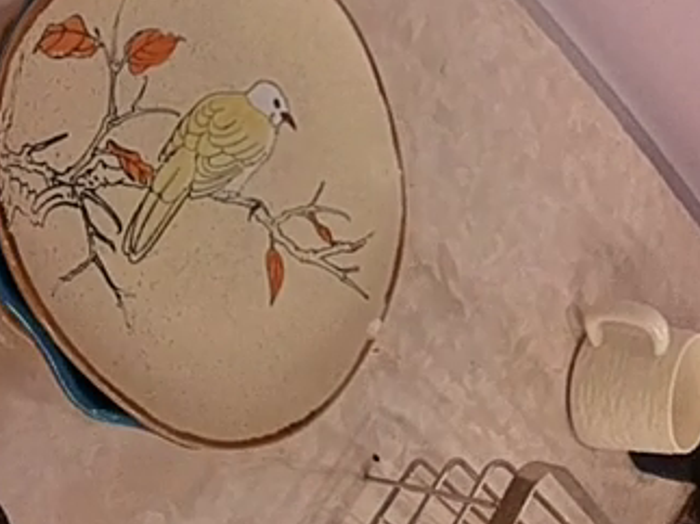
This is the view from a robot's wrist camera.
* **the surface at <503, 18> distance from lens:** 497 millimeters
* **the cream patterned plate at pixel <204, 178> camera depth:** 278 millimeters
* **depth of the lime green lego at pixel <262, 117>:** not in frame
